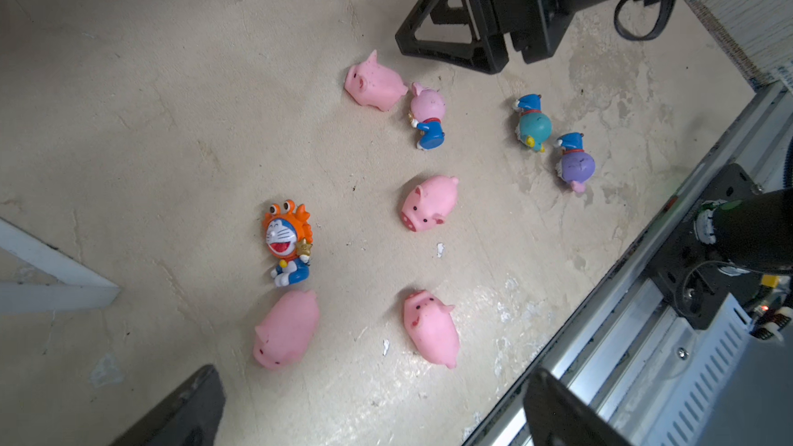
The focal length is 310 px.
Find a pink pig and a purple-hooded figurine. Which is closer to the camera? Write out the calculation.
Pink pig: at (284, 332), depth ~ 18.1 cm
Purple-hooded figurine: at (575, 168), depth ~ 27.0 cm
Depths: 18.1 < 27.0
Closer to the camera: pink pig
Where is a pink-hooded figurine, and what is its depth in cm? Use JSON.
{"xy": [426, 103], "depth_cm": 25.2}
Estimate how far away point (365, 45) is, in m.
0.28
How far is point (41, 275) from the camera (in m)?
0.18
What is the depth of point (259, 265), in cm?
21.1
